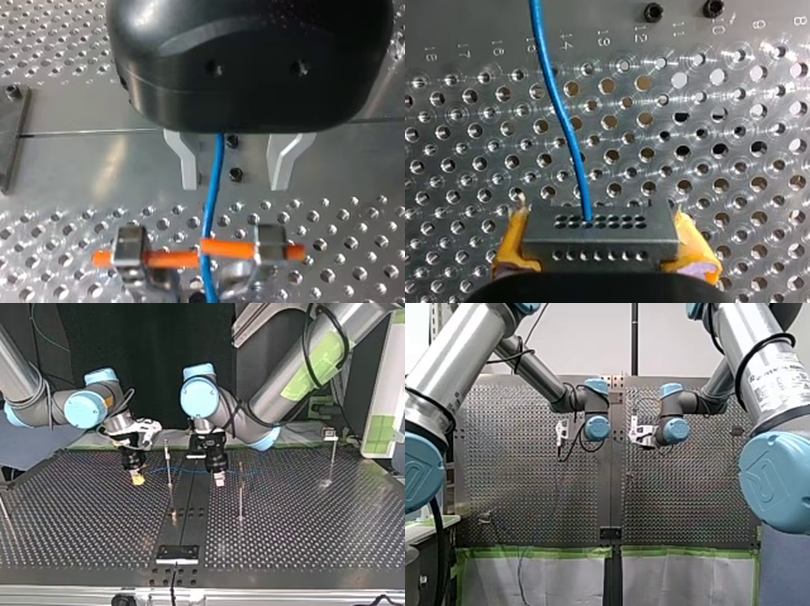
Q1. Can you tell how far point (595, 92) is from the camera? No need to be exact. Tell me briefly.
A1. Roughly 24 centimeters.

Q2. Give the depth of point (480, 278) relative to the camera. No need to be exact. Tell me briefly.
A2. About 27 centimeters from the camera.

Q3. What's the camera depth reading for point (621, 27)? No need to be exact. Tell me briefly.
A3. I'd say 23 centimeters.

